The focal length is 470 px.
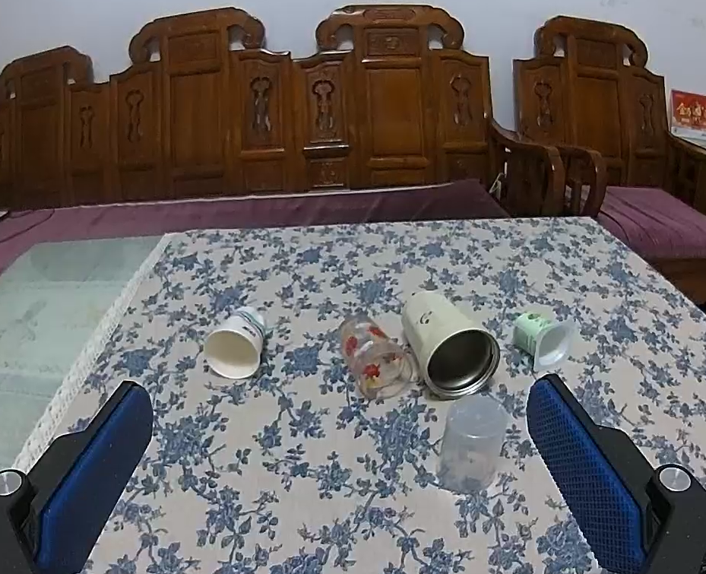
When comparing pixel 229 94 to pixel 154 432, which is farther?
pixel 229 94

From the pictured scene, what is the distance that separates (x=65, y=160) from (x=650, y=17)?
8.099 feet

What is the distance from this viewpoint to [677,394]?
485 millimetres

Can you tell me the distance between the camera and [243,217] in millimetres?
1390

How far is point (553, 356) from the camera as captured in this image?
56.5 centimetres

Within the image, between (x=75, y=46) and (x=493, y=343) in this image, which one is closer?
(x=493, y=343)

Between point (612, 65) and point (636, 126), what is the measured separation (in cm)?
26.0

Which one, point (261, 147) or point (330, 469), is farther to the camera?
point (261, 147)

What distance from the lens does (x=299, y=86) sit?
151.3cm

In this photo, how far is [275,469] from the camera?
0.437 meters

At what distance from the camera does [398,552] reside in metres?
0.355

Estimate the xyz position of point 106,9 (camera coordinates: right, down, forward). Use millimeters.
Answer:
(-953, -1050, 1378)

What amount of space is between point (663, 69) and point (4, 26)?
2.817 m

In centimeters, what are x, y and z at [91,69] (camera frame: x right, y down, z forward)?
(-102.8, -83.5, 147.7)

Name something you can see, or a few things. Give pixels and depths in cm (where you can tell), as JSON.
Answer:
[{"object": "small green cup", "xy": [542, 339], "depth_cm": 54.5}, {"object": "carved wooden bench", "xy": [265, 131], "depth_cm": 155.4}, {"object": "white paper cup", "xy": [232, 342], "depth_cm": 55.0}, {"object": "flowered glass", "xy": [375, 359]}, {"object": "clear plastic cup", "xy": [470, 443]}, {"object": "cream metal-lined mug", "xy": [447, 349]}]

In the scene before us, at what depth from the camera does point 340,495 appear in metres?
0.411

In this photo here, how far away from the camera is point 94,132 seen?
153.1 cm

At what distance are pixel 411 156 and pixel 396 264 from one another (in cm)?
87.4
